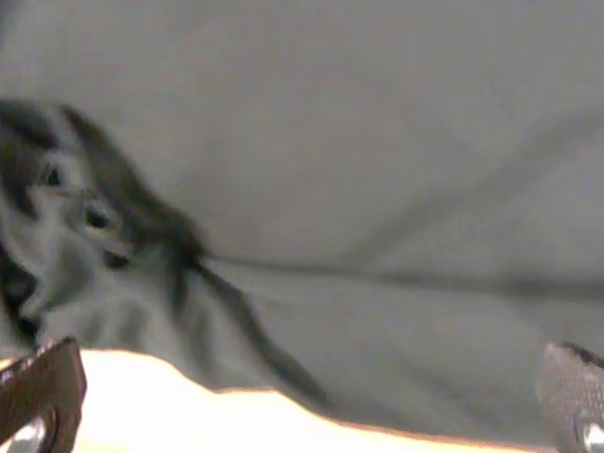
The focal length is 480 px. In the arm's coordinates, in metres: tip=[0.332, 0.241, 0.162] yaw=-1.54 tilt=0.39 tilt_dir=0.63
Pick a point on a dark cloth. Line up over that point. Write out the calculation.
Dark cloth: pixel (321, 161)
Going straight down, the gripper lands at: (394, 220)
Offset right in the image: about -0.042 m
Offset up in the image: about 0.031 m
Image right, in the arm's axes = (cos(yaw), sin(yaw)) = (cos(-1.54), sin(-1.54)) = (0.031, -1.000)
Image up, in the arm's axes = (-sin(yaw), cos(yaw)) = (1.000, 0.031)
Move = offset right * image right + offset up * image up = -0.042 * (0.031, -1.000) + 0.031 * (1.000, 0.031) = (0.030, 0.043) m
New position = tip + move = (0.332, 0.241) + (0.030, 0.043) = (0.362, 0.284) m
Distance to move = sqrt(0.030^2 + 0.043^2) = 0.052 m
Already lined up (within 0.02 m)? 0.052 >= 0.02, so no
